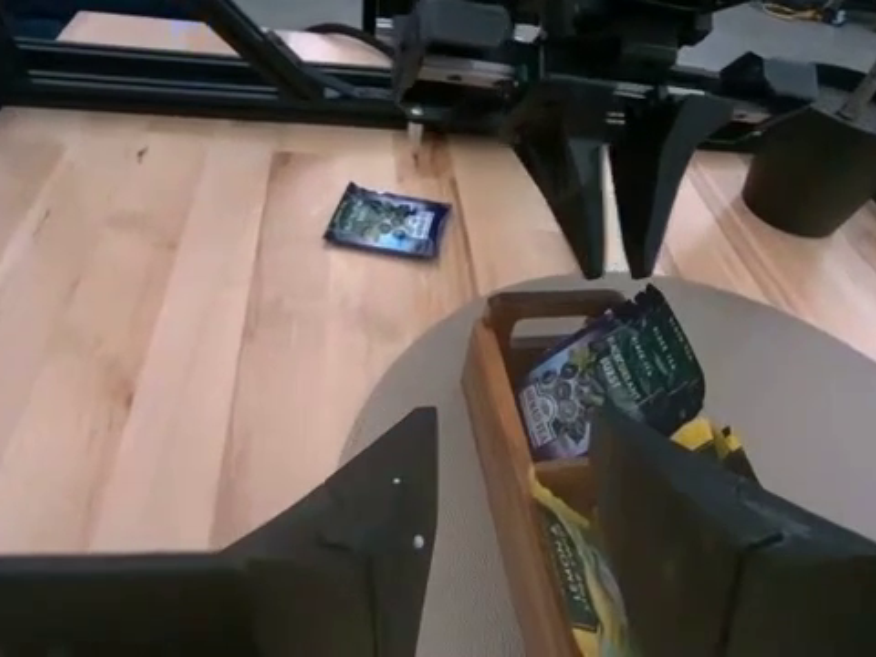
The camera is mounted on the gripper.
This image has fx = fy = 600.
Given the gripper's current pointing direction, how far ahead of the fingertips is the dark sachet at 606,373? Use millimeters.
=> 150 mm
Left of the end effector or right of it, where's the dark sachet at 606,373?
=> right
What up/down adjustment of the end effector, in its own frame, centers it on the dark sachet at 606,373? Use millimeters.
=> 56 mm down
